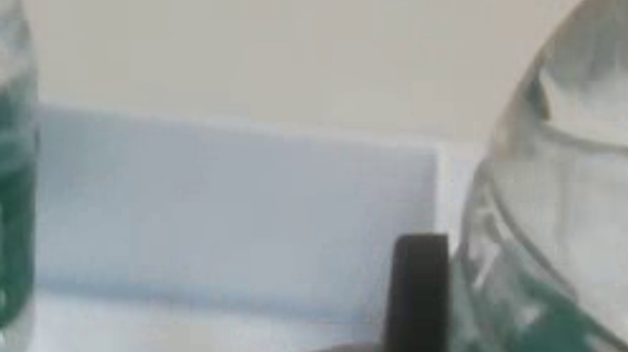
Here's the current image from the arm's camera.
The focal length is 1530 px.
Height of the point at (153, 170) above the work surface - 5.7 cm
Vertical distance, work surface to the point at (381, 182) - 6.3 cm
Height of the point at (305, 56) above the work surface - 0.0 cm
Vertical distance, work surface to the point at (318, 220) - 4.4 cm
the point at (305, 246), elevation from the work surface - 3.2 cm
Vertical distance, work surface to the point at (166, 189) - 5.0 cm
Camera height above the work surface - 36.6 cm
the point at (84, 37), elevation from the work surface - 0.0 cm
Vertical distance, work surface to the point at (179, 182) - 5.3 cm
